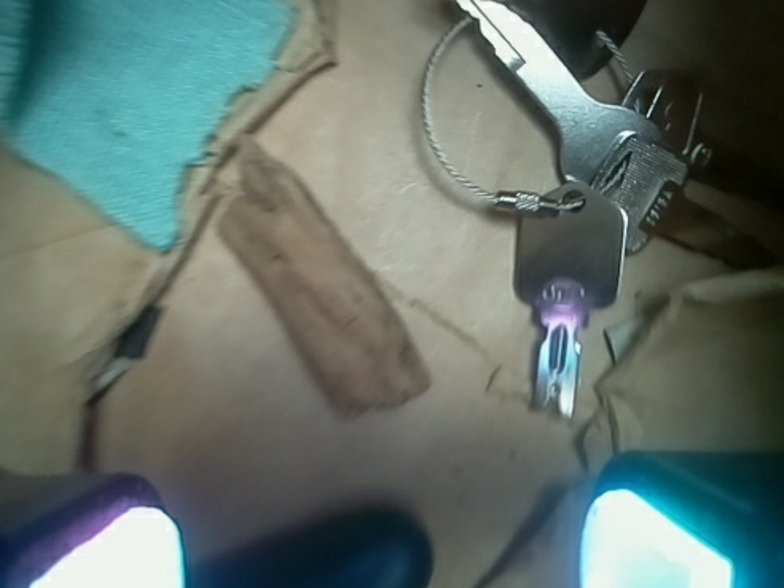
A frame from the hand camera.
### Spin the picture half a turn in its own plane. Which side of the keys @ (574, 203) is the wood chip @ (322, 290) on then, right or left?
Right.

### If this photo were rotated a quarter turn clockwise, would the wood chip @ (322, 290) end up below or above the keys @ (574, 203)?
Above.

